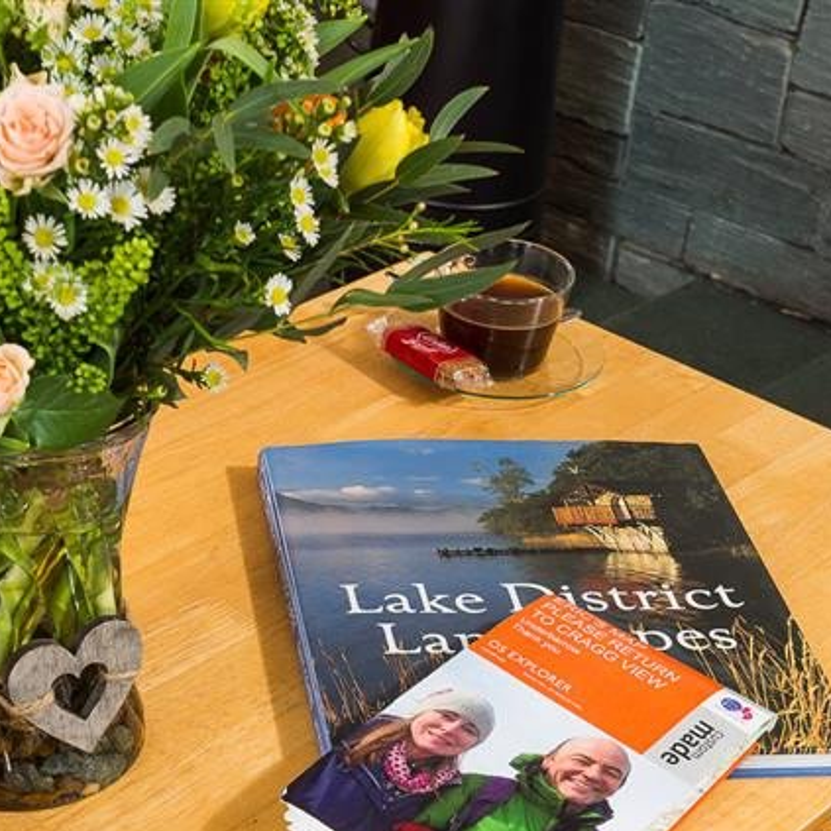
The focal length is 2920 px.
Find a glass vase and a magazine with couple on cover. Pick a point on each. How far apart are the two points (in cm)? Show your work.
Glass vase: pixel (36, 621), depth ≈ 129.0 cm
Magazine with couple on cover: pixel (519, 784), depth ≈ 132.5 cm
Gap in the image plane ≈ 22.9 cm
Depth gap = 132.5 − 129.0 = 3.5 cm
Straight-line distance = √(gap in the image plane² + depth gap²) = √(22.9² + 3.5²) = 23.2 cm
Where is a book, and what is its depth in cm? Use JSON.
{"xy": [517, 547], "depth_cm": 150.4}
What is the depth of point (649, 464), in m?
1.577
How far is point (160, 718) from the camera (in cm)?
139.7
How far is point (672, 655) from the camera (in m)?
1.426
